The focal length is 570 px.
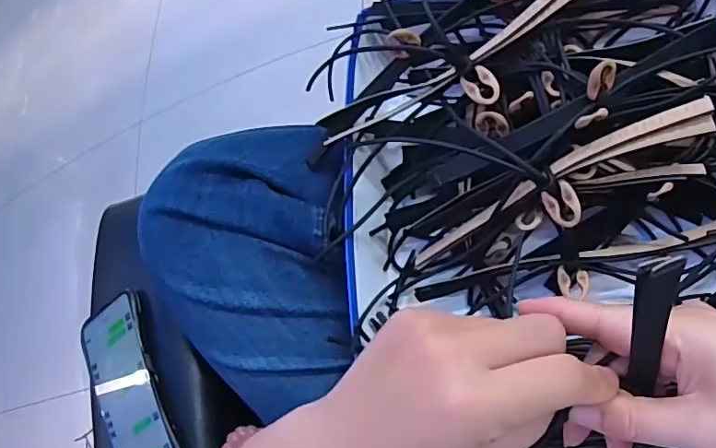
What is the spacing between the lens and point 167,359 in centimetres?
45.0

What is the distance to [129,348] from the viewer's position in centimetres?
44.8

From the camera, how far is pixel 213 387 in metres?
0.448

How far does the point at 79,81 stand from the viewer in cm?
158.2

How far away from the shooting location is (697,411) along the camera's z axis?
0.184 metres

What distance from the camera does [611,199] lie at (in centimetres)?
34.7

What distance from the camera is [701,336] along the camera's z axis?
0.185m
